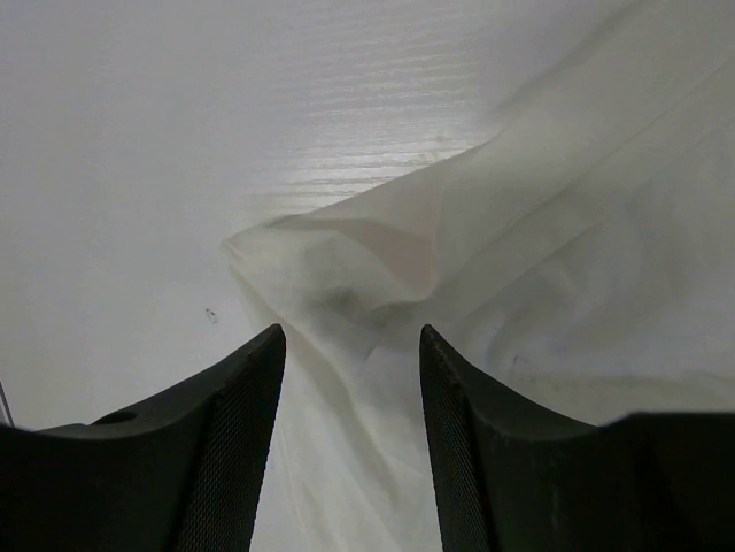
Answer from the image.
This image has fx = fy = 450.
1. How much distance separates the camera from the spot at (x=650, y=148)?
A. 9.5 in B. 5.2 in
B
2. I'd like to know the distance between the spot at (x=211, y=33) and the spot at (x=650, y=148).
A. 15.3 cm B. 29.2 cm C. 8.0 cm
A
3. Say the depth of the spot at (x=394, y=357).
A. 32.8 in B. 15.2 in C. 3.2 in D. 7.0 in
D
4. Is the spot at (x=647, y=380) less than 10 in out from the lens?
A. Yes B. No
A
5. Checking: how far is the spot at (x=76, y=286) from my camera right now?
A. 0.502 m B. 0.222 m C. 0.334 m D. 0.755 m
B
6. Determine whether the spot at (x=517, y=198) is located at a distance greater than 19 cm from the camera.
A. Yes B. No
B
